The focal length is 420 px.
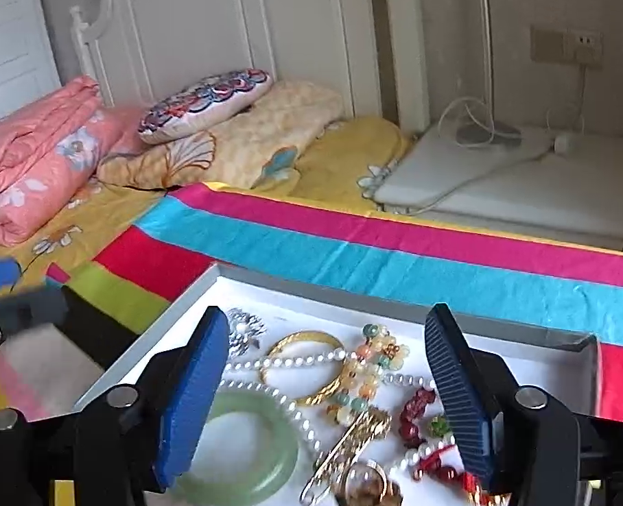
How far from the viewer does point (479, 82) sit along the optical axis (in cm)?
88.7

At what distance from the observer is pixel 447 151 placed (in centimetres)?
82.6

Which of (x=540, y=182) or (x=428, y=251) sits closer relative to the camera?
(x=428, y=251)

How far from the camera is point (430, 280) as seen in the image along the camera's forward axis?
32.6 centimetres

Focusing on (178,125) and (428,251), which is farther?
(178,125)

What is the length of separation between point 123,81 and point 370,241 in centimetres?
155.9

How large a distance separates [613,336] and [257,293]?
26.9 cm

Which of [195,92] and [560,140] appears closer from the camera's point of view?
[560,140]

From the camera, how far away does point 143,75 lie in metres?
1.426

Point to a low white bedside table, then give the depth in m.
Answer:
[531,184], 0.670 m

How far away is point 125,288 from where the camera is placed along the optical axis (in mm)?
385

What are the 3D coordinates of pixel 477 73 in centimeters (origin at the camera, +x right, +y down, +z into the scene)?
(39.2, -41.8, 87.6)

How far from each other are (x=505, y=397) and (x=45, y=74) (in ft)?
7.963

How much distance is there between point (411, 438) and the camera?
21.3 centimetres

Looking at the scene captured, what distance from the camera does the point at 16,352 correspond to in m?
0.325

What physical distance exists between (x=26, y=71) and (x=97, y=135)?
119.5 cm

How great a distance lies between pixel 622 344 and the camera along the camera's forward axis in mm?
230

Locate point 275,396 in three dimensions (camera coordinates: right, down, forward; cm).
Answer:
(-2.2, 8.7, 24.4)
